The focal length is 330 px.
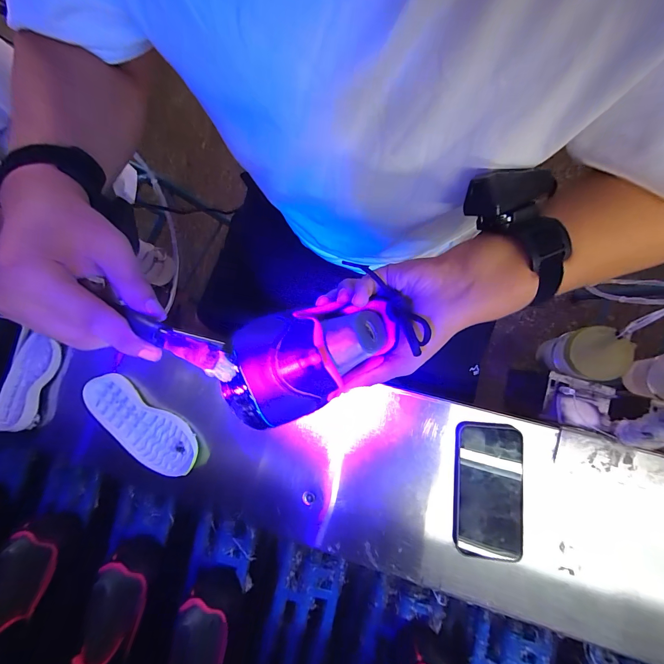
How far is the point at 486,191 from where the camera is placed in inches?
9.92

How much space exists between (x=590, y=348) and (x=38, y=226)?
604 millimetres

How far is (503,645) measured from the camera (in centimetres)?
44.9

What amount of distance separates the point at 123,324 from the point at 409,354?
8.24 inches

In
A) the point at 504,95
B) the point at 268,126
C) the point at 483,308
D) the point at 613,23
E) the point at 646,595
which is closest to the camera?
the point at 613,23

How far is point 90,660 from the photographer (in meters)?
0.420

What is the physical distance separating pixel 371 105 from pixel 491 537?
0.492 metres

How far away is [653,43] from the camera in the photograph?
164 mm

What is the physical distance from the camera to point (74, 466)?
56.7 cm

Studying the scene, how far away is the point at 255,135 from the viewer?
31.1 cm

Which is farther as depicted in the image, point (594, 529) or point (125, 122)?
point (594, 529)

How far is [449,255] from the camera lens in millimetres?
271

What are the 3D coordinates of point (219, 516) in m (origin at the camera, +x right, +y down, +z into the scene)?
(-0.176, 0.290, 0.520)

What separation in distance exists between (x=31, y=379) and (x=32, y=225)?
465mm

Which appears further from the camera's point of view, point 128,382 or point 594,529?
point 128,382

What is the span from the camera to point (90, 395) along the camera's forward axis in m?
0.513

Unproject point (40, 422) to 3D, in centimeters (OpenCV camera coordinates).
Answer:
(-47.5, 14.7, 54.0)

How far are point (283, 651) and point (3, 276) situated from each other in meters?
0.599

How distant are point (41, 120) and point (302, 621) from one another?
0.671 metres

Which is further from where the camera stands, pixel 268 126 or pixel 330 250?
pixel 330 250

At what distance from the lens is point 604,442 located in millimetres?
423

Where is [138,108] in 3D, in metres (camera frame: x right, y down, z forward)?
(-0.214, -0.246, 0.365)

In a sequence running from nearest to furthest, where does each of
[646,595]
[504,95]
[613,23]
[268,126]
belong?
[613,23], [504,95], [268,126], [646,595]
